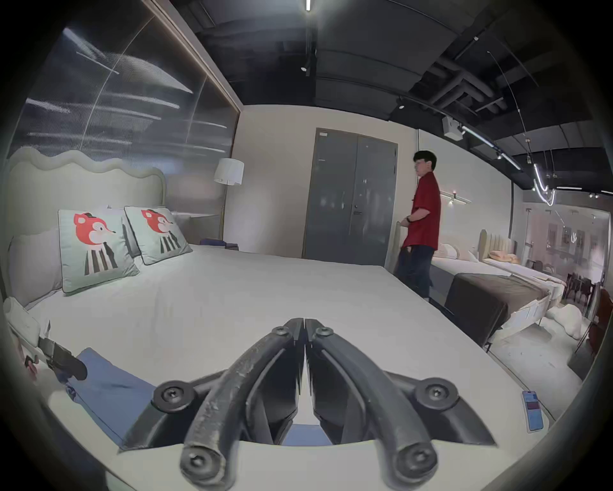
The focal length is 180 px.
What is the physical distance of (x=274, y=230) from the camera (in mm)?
2874

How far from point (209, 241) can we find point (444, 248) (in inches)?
126.06

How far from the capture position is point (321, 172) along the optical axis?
272.7cm

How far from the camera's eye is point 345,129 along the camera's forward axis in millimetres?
2589

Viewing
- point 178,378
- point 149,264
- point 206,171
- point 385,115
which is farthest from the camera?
point 385,115

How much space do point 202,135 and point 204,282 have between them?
2083 mm

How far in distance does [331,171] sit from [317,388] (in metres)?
2.958

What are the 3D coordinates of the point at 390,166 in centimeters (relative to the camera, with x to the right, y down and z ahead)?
(142.6, -134.5, 267.7)

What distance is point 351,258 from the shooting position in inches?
116.31

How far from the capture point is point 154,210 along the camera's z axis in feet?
2.962

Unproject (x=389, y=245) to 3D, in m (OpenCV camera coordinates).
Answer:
(1.432, 0.000, 2.903)

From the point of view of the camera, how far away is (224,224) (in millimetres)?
2866

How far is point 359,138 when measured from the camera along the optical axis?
8.567 feet

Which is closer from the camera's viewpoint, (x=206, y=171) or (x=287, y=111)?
(x=206, y=171)

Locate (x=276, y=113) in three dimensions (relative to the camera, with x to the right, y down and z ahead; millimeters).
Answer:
(-513, -2258, 2558)

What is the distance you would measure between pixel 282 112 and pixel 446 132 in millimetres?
3194

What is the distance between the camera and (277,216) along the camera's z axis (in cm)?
283.8

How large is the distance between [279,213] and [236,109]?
6.730 feet

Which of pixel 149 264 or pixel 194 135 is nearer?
pixel 149 264

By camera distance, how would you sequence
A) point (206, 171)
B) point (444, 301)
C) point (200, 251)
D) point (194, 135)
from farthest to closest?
point (206, 171) → point (194, 135) → point (444, 301) → point (200, 251)

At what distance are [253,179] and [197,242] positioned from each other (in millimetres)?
1347

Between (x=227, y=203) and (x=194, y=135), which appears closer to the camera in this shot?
(x=194, y=135)

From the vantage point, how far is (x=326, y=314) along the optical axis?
1.951 feet
